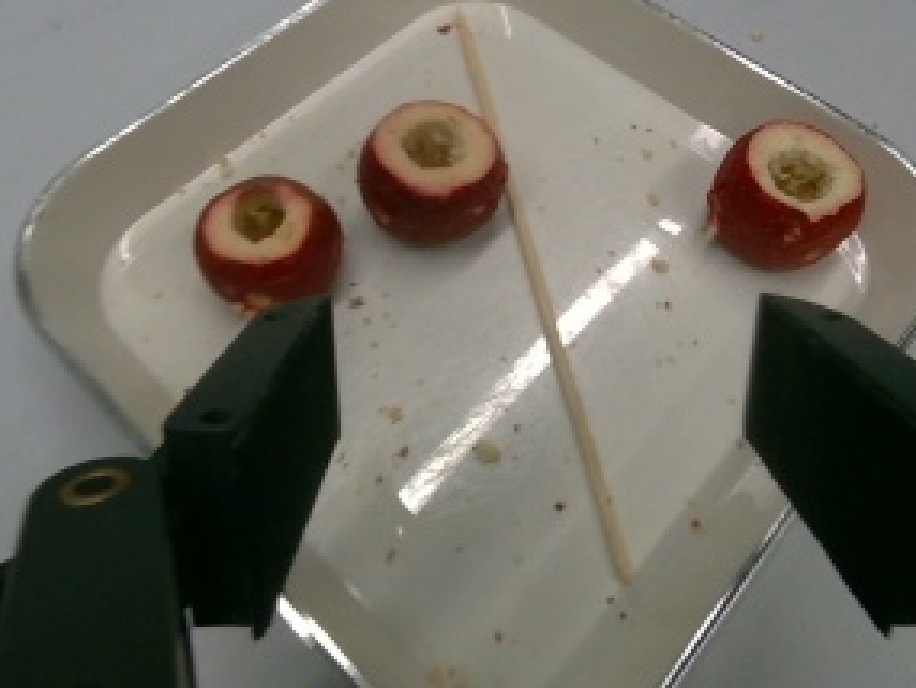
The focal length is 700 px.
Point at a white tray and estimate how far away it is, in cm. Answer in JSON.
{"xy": [451, 589], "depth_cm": 12.3}
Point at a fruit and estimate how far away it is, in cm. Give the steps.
Position in the image: (789, 188)
Edges: (731, 248), (838, 141)
Span in the image = √((838 - 731)² + (248 - 141)²) = 151 px
True span ≈ 3.1 cm
Distance from the camera = focal length × true span / span in the image = 700 × 3.1 / 151 = 14.4 cm
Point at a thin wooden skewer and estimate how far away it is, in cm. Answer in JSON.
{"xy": [618, 551], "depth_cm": 12.6}
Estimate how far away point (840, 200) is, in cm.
13.9
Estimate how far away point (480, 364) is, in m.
0.143
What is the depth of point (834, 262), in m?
0.156
